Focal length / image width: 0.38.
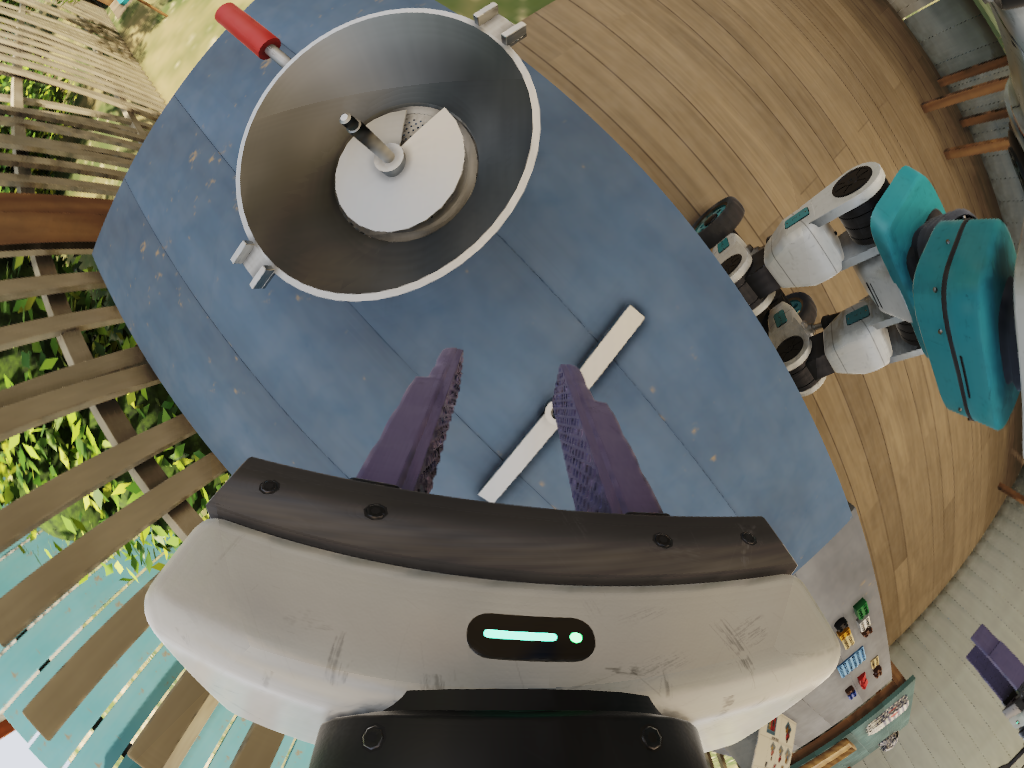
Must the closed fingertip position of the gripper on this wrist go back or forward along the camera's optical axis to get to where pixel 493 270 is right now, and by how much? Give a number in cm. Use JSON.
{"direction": "forward", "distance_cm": 14.0}

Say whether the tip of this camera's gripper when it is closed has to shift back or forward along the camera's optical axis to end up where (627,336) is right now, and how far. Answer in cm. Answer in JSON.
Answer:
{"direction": "forward", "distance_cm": 14.0}

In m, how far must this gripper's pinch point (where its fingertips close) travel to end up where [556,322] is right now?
0.17

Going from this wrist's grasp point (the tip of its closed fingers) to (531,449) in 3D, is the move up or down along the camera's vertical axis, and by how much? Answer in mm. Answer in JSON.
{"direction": "down", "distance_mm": 68}

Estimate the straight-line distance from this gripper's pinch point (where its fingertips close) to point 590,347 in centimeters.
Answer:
17.5

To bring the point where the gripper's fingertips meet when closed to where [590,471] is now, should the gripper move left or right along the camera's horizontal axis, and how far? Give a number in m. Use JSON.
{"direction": "right", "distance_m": 0.027}

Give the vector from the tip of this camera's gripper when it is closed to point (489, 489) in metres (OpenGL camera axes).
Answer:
(-0.022, -0.113, -0.182)

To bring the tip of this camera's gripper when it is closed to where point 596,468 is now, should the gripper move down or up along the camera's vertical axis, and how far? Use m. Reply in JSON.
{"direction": "down", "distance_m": 0.030}

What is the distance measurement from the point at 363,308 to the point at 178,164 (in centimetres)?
36.6

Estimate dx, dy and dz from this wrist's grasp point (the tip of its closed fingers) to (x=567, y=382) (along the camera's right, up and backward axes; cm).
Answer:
(2.8, -0.3, 2.7)

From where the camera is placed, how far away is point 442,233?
0.27m

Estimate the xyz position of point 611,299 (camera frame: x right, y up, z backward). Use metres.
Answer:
(0.094, 0.079, -0.351)

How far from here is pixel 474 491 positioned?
0.40 meters

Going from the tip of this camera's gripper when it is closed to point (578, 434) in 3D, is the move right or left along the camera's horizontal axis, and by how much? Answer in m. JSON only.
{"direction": "right", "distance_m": 0.027}

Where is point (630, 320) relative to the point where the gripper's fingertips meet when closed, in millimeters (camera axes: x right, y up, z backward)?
(111, 55, -137)

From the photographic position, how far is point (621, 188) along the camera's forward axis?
32.5 centimetres

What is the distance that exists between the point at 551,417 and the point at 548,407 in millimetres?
10

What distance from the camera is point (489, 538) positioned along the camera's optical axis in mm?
68

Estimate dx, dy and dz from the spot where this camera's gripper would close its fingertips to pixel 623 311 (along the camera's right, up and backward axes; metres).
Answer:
(0.105, 0.064, -0.138)

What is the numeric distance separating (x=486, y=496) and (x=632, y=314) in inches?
9.19
